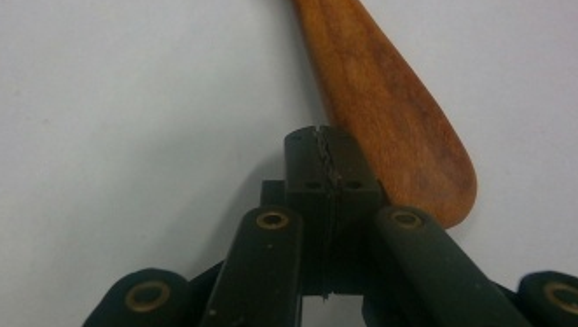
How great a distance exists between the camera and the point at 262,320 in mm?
50

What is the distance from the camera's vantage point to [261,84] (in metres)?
0.12

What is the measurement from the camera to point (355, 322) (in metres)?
0.10

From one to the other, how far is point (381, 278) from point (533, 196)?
0.07 metres

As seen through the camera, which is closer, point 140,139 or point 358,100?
point 358,100

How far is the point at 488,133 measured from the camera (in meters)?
0.12

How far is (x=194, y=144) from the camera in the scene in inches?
4.70

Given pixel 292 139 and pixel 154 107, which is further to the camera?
pixel 154 107

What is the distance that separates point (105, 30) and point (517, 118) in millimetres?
142

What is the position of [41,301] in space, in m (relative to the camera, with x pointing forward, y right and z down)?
(0.107, -0.070, 0.039)

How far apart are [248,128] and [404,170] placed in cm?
5.1

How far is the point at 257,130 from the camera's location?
120 mm

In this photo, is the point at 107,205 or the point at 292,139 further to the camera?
the point at 107,205

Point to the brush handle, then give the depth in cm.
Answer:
[386, 104], 9.7 cm

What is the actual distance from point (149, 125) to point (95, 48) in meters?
0.04

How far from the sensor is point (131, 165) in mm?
118

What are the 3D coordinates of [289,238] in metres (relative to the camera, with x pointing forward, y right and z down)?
(0.065, 0.000, 0.013)

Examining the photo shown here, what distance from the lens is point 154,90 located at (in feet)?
0.41
